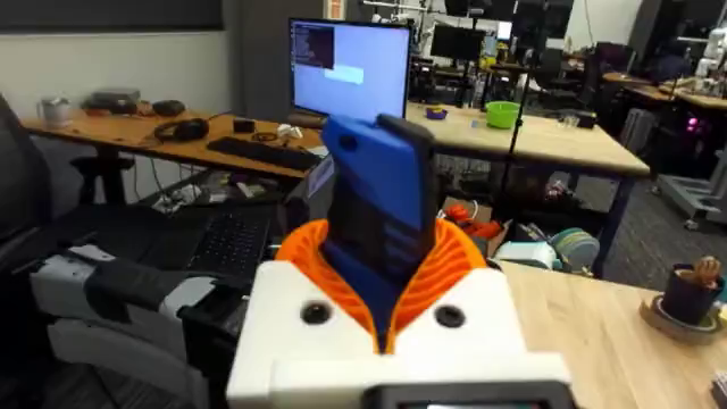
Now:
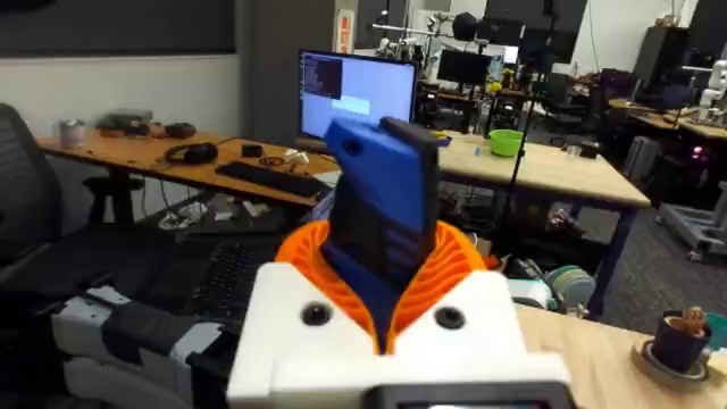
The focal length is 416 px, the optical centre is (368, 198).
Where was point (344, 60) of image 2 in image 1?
[336, 27]
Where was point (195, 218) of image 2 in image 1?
[190, 201]
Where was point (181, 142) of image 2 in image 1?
[170, 119]
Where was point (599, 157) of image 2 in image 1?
[596, 127]
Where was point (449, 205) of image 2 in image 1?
[446, 179]
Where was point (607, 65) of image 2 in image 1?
[601, 38]
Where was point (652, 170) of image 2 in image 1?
[648, 142]
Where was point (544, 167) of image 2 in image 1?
[542, 138]
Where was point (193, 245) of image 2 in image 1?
[186, 216]
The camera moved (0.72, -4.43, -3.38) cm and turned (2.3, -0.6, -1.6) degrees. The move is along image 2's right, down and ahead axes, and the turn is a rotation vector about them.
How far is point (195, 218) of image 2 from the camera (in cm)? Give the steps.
Same point in image 1: (190, 201)
Lens distortion: small
Corrected for the turn = (190, 201) rotated by (-2.3, 0.6, 1.6) degrees = (195, 213)
Parallax in y = 213 - 218 = -5 px, too small to triangulate
Depth ≈ 284.0 cm
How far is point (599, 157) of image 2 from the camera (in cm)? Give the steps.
Same point in image 1: (596, 127)
Lens distortion: small
Corrected for the turn = (596, 127) rotated by (-2.3, 0.6, 1.6) degrees = (602, 150)
Parallax in y = 150 - 157 = -7 px, too small to triangulate
Depth ≈ 276.5 cm
